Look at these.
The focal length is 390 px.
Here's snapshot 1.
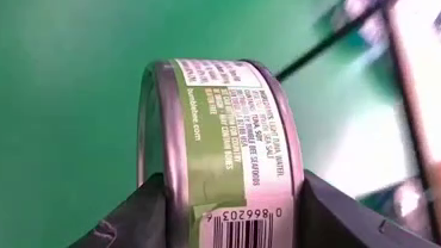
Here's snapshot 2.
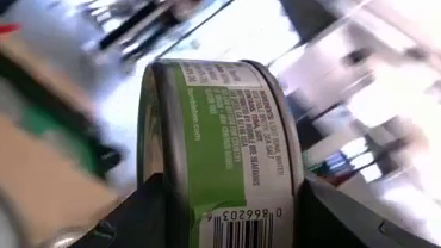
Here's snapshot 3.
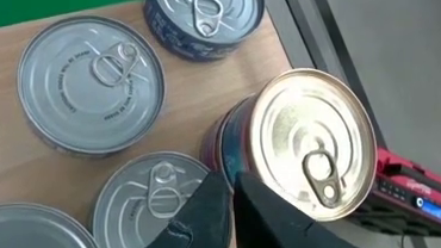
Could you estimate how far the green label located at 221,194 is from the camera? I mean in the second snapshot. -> 0.087 m
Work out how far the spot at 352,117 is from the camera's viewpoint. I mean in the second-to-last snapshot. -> 4.141 m
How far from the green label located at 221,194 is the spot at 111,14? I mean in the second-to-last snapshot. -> 3.866 m
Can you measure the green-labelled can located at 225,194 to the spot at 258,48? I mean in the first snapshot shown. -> 0.350 m
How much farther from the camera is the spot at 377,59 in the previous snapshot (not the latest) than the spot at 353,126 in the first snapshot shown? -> 3.517 m
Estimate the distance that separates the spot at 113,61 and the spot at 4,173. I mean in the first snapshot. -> 0.119 m
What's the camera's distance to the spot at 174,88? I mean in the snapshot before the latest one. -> 0.097 m
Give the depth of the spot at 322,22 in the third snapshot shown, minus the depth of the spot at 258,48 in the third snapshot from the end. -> 1.317 m
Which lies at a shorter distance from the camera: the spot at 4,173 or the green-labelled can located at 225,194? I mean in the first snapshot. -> the green-labelled can located at 225,194
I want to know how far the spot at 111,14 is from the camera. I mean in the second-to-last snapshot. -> 3.657 m
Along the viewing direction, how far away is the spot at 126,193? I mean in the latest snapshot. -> 0.221 m
